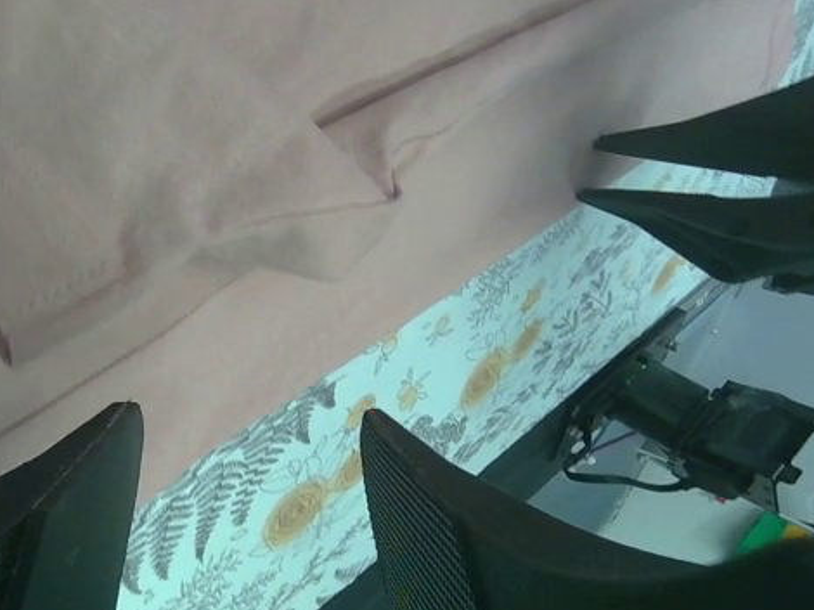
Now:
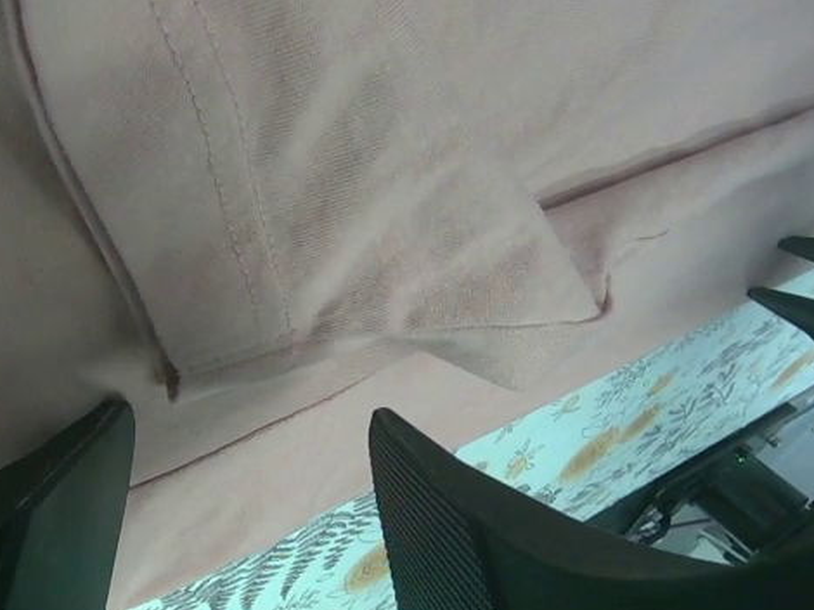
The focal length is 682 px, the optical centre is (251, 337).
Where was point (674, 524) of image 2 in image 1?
[602, 441]
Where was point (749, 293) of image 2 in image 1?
[578, 196]
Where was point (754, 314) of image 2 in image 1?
[602, 219]
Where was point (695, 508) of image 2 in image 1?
[616, 422]
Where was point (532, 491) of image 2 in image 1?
[436, 422]
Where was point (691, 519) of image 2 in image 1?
[618, 434]
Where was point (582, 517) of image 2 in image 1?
[503, 449]
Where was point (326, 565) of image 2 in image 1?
[236, 521]
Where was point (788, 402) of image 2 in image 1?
[677, 307]
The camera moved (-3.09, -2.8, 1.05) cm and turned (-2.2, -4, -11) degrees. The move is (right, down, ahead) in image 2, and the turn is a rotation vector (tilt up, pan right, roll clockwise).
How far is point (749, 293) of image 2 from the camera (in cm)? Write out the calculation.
In image 1: (578, 196)
Lens distortion: small
With the camera's turn undone = (578, 196) rotated by (2.2, 4, 11) degrees = (666, 236)
Parallax in x = 666 - 749 = -83 px
Pixels from centre = 666 - 251 = 415 px
Depth = (focal length · move right - pixels from centre · move ahead) / parallax = (682 · (-3.09) - 415 · 1.05) / (-83) = (-2107.38 - 435.75) / (-83) = -2543.13 / (-83) = 30.6 cm
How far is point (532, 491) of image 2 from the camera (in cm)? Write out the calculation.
In image 1: (436, 422)
Lens distortion: small
With the camera's turn undone = (436, 422) rotated by (2.2, 4, 11) degrees = (469, 436)
Parallax in x = 469 - 532 = -63 px
Pixels from centre = 469 - 251 = 218 px
Depth = (focal length · move right - pixels from centre · move ahead) / parallax = (682 · (-3.09) - 218 · 1.05) / (-63) = (-2107.38 - 228.9) / (-63) = -2336.28 / (-63) = 37.1 cm
